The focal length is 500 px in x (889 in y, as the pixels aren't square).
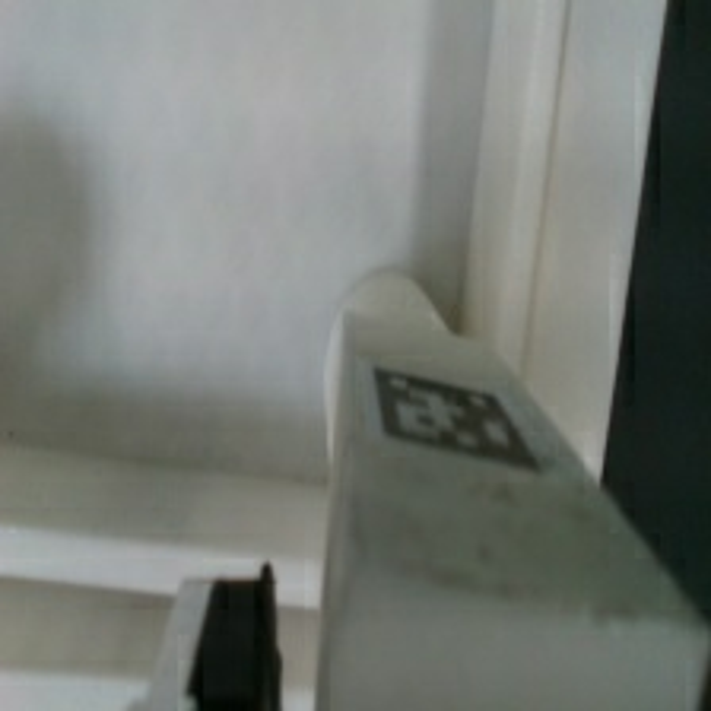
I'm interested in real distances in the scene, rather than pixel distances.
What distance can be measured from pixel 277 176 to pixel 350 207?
0.74 inches

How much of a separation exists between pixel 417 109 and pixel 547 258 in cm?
3.9

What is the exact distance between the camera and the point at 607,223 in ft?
0.348

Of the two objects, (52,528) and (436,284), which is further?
(436,284)

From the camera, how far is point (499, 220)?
11.1 centimetres

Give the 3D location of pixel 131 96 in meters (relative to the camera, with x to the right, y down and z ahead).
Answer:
(-0.054, -0.033, 0.118)

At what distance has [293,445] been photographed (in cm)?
13.4

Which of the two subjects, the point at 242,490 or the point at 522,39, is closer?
the point at 522,39

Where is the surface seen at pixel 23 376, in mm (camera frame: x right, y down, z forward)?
(-83, 4, 124)

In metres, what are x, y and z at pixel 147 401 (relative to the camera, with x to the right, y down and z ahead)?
(-0.054, 0.007, 0.129)

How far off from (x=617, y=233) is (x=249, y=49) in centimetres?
8.6

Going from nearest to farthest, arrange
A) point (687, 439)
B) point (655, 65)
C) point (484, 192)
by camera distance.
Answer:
point (655, 65) < point (484, 192) < point (687, 439)

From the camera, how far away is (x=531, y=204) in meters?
0.104

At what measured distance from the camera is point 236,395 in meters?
0.131

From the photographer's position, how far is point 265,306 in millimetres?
128

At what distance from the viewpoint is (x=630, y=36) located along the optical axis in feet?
0.332

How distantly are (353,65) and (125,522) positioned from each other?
80 mm

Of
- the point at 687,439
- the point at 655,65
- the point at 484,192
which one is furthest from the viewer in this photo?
the point at 687,439

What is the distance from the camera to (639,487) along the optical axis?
0.486 ft

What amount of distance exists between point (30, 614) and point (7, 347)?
0.037 m

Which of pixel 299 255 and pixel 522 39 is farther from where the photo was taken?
pixel 299 255

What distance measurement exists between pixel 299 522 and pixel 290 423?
16mm

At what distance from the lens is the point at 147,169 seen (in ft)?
0.396
